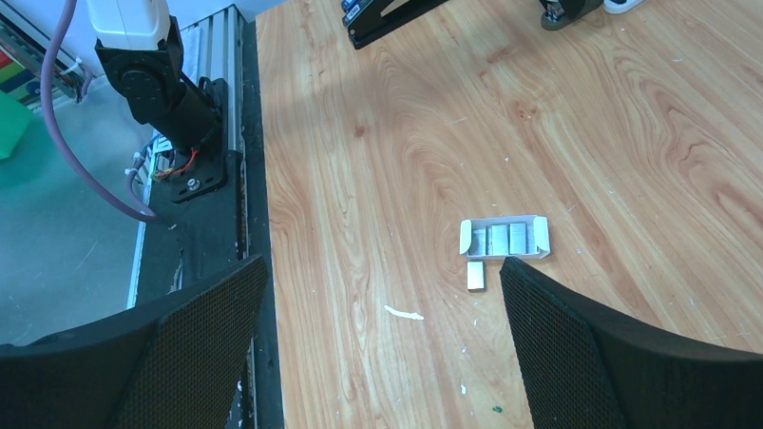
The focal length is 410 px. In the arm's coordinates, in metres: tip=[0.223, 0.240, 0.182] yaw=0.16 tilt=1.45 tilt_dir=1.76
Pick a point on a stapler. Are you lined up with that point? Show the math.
Stapler: at (362, 19)
Going straight down, the gripper lands at: (458, 367)
Offset right in the picture ≈ -0.081 m
Offset up in the picture ≈ 0.409 m
Picture right, in the arm's axes = (cos(yaw), sin(yaw)) = (cos(0.16), sin(0.16)) = (0.987, 0.159)
Picture up, in the arm's axes = (-sin(yaw), cos(yaw)) = (-0.159, 0.987)
Move = offset right * picture right + offset up * picture up = -0.081 * (0.987, 0.159) + 0.409 * (-0.159, 0.987) = (-0.145, 0.391) m
Goal = tip + move = (0.223, 0.240) + (-0.145, 0.391) = (0.078, 0.631) m
Length of the move = sqrt((-0.145)^2 + 0.391^2) = 0.417 m
Lined up (within 0.02 m)? 0.417 >= 0.02, so no
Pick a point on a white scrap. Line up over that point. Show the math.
White scrap: at (412, 316)
Going straight down, the gripper lands at: (458, 367)
Offset right in the picture ≈ -0.032 m
Offset up in the picture ≈ 0.041 m
Picture right, in the arm's axes = (cos(yaw), sin(yaw)) = (cos(0.16), sin(0.16)) = (0.987, 0.159)
Picture up, in the arm's axes = (-sin(yaw), cos(yaw)) = (-0.159, 0.987)
Move = offset right * picture right + offset up * picture up = -0.032 * (0.987, 0.159) + 0.041 * (-0.159, 0.987) = (-0.038, 0.035) m
Goal = tip + move = (0.223, 0.240) + (-0.038, 0.035) = (0.185, 0.275) m
Length of the move = sqrt((-0.038)^2 + 0.035^2) = 0.052 m
Lined up before the move (within 0.02 m)? 0.052 >= 0.02, so no
